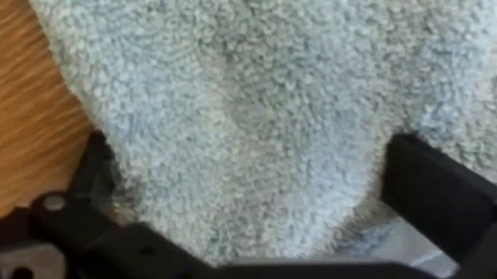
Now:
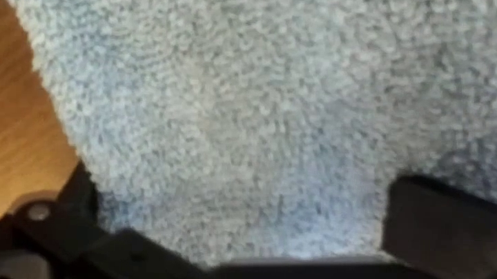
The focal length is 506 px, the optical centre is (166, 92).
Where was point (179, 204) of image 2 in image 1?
moved
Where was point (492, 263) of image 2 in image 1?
on the gripper
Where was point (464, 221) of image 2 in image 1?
on the gripper
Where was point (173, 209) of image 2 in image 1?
moved
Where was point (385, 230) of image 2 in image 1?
on the gripper
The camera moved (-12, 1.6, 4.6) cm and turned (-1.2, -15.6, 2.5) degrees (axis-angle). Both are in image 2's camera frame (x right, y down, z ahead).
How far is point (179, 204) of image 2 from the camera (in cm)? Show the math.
In image 1: it moved, so can't triangulate
Depth ≈ 12.1 cm
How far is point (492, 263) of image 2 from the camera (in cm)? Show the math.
In image 1: it moves with the camera, so can't triangulate
Depth ≈ 10.2 cm
